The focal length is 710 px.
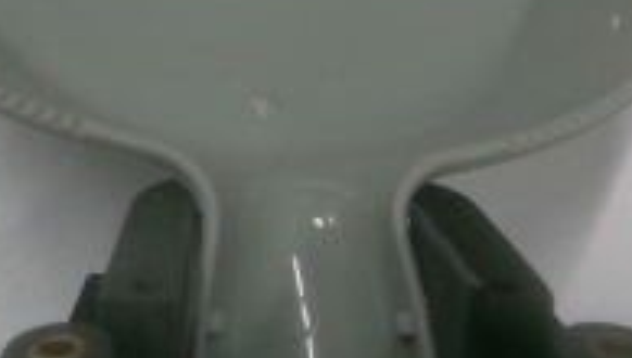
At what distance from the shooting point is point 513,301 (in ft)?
0.24

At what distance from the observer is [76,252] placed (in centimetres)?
14.0

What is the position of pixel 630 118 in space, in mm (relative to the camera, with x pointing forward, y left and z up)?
(184, -76, 15)

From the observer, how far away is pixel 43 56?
0.12m

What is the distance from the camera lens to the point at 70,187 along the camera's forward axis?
146 millimetres

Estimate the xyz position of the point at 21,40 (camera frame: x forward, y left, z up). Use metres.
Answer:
(0.119, 0.052, 0.024)

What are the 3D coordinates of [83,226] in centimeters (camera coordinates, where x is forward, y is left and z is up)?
(14.3, 4.9, -1.0)

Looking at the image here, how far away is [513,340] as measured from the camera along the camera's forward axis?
0.242 feet

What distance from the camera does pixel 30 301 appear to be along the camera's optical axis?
0.13 m

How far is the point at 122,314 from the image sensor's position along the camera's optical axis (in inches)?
2.76

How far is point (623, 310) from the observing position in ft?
0.53

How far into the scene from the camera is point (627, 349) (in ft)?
0.23
